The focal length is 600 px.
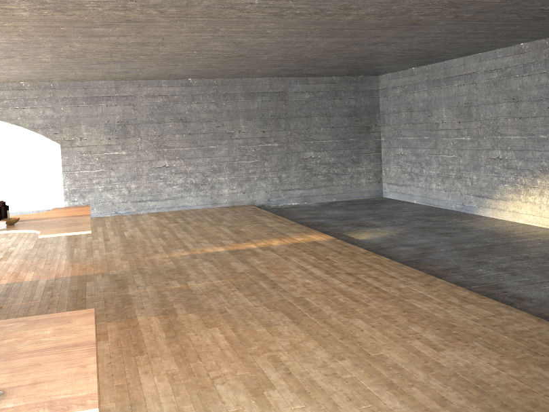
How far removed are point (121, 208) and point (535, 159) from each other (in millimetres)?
7208

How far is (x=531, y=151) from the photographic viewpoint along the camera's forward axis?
847 centimetres

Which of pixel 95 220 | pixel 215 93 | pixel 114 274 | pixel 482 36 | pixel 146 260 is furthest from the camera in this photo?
pixel 215 93

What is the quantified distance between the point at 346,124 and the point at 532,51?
15.7ft

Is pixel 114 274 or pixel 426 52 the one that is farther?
pixel 426 52

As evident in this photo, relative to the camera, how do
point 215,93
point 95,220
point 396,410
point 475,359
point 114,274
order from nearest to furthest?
point 396,410 < point 475,359 < point 114,274 < point 95,220 < point 215,93

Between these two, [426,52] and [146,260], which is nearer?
[146,260]

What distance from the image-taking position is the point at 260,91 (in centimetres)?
1187

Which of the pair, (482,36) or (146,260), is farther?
(482,36)

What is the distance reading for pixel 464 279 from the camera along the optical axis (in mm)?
5825

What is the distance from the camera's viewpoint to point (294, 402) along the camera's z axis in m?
3.22

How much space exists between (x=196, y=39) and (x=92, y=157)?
5125 millimetres

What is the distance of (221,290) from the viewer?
555 cm

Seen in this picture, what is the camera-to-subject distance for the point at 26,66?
838 centimetres

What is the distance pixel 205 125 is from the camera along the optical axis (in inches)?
457

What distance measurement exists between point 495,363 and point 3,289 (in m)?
4.64

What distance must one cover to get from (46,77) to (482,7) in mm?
7300

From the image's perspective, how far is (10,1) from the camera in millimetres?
4525

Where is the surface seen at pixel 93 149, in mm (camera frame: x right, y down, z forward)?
(-3342, -1045, 11044)

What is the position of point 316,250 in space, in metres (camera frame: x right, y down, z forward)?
(0.50, 0.52, 7.17)

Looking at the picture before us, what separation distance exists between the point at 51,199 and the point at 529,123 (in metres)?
8.35

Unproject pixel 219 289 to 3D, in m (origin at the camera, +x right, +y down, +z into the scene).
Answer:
(-0.50, 0.76, 5.58)

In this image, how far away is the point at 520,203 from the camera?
880cm
